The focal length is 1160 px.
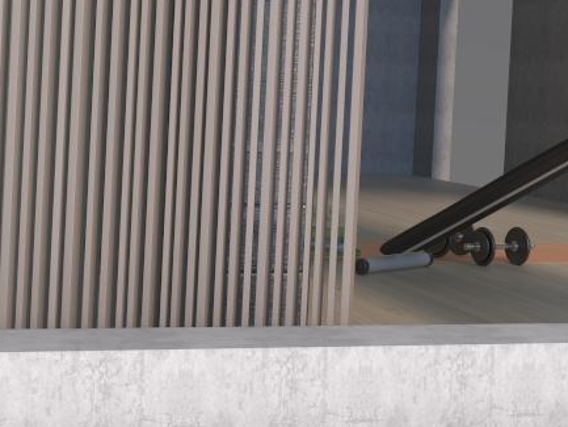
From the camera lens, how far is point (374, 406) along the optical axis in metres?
2.15

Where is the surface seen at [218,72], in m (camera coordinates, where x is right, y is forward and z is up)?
(-0.13, 2.22, 0.27)

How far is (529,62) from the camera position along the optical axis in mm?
9773

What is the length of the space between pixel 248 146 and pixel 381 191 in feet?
22.2

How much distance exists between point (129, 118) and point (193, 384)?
50cm

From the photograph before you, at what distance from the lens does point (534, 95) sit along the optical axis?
9697 mm

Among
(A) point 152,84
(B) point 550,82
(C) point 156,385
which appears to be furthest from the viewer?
(B) point 550,82

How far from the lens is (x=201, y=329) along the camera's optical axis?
7.24 feet

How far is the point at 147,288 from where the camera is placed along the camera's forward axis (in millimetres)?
2210

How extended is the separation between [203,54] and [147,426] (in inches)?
27.1

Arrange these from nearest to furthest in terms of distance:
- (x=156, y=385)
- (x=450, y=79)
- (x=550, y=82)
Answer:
1. (x=156, y=385)
2. (x=550, y=82)
3. (x=450, y=79)

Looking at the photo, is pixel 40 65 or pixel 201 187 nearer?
pixel 40 65

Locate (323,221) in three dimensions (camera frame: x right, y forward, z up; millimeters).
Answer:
(78, 2321, -15)

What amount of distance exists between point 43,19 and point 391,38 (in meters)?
9.85

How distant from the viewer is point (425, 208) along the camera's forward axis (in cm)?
810

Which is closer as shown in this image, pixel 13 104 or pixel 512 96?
pixel 13 104

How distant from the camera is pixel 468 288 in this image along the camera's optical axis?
4.60 meters

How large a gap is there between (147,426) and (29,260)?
39cm

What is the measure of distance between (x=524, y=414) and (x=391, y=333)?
290 millimetres

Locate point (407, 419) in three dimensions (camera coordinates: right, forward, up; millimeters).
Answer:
(226, 2175, -375)

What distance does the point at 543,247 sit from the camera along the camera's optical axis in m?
6.09

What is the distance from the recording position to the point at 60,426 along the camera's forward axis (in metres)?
1.97
